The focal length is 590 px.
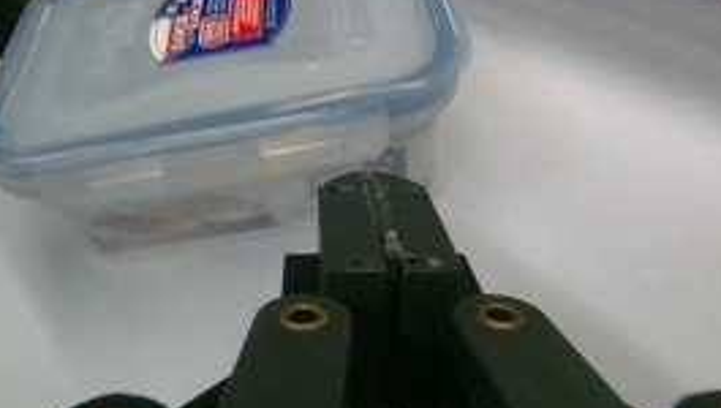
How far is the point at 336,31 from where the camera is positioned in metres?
0.147

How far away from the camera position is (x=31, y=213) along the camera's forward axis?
0.199 meters

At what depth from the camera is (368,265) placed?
0.081 meters

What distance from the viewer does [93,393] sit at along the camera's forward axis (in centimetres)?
15.2

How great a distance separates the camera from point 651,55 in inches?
7.82

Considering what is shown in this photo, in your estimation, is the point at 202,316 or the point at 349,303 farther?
the point at 202,316

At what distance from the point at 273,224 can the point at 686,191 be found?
0.116m

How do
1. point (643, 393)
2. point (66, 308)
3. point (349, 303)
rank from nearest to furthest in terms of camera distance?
point (349, 303) < point (643, 393) < point (66, 308)

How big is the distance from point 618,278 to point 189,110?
0.113m

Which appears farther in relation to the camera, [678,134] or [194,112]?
[678,134]

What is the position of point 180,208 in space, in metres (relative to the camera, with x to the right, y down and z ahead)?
(-0.047, 0.001, 0.152)

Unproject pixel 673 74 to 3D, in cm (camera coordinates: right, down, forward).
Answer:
(9.9, -4.1, 19.2)

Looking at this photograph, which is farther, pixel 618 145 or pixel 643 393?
pixel 618 145

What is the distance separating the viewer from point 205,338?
0.158m

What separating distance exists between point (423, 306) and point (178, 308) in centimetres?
10.6

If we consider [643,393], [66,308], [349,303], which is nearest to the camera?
[349,303]

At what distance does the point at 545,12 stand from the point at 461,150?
0.244ft

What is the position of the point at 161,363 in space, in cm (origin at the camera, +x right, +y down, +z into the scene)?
(-5.3, 4.2, 15.5)

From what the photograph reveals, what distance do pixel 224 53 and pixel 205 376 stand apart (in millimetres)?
83

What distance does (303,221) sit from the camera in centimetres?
17.7

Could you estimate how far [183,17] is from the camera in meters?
0.160

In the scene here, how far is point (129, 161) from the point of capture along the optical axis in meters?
0.134

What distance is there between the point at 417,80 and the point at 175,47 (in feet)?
0.216
